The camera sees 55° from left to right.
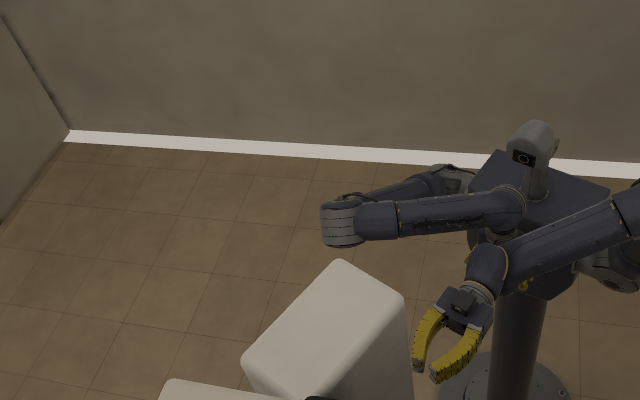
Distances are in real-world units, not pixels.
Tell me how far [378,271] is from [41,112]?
248.7 centimetres

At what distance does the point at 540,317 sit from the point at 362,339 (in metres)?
1.255

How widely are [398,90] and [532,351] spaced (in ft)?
5.715

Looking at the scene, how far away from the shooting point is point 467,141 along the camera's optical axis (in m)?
3.472

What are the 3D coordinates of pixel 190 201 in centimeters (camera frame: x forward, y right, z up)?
(363.5, -76.6, -0.9)

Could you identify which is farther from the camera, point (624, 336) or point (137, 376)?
point (137, 376)

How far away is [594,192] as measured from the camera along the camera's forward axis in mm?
1467

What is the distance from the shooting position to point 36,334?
3.160 m

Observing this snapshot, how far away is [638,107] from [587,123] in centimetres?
24.6

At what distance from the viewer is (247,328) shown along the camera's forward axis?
2.982 meters

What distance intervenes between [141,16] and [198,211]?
112.8cm

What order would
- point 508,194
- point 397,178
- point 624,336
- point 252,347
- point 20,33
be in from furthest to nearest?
point 20,33
point 397,178
point 624,336
point 508,194
point 252,347

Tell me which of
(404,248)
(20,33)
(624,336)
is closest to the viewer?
(624,336)

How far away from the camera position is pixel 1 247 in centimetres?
362.9

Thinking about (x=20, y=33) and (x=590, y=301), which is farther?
(x=20, y=33)

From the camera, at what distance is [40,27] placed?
364.1cm

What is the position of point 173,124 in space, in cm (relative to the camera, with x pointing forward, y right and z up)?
(399.2, -95.1, 49.0)

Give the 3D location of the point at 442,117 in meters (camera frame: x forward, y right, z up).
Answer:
(3.387, 0.675, 0.455)

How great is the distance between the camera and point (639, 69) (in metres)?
2.876

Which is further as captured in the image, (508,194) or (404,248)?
(404,248)

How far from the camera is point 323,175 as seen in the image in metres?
3.603

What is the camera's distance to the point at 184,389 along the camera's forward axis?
1.977ft

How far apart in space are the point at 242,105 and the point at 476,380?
6.875 ft
